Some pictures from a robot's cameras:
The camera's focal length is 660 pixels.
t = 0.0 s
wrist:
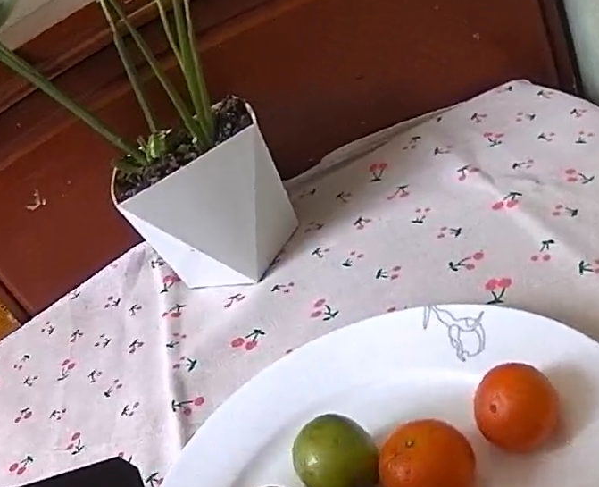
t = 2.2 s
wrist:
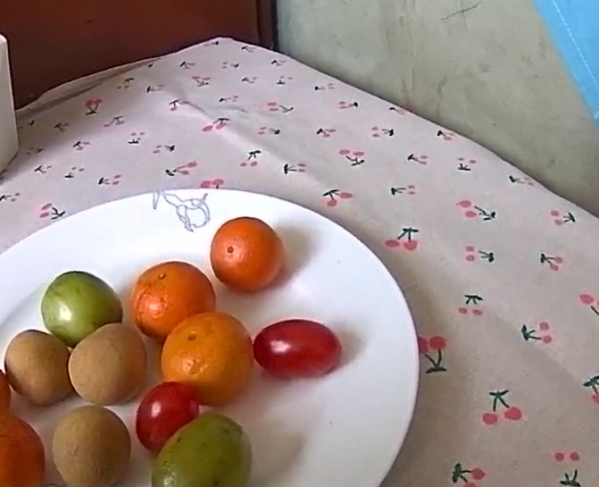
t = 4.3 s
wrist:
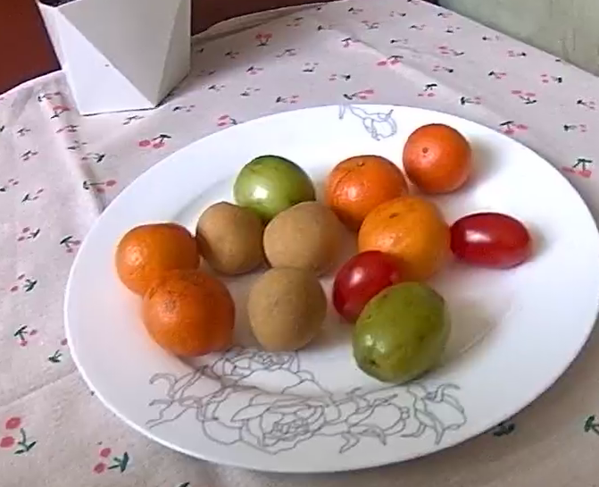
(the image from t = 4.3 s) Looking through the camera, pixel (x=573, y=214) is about 24.7 centimeters away.
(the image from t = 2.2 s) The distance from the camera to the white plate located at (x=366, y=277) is 26.1 centimeters.
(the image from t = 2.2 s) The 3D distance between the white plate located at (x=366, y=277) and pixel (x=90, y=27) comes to 32.0 centimeters.
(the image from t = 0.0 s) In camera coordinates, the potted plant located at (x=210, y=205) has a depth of 35.9 centimeters.
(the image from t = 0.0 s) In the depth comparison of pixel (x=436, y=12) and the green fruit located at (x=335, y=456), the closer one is the green fruit located at (x=335, y=456).
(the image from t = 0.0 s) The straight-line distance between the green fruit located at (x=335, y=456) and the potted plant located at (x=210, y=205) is 18.0 centimeters.
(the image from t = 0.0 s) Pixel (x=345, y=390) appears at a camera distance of 26.9 centimeters.
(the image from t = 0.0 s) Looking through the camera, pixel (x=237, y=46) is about 41.2 centimeters away.
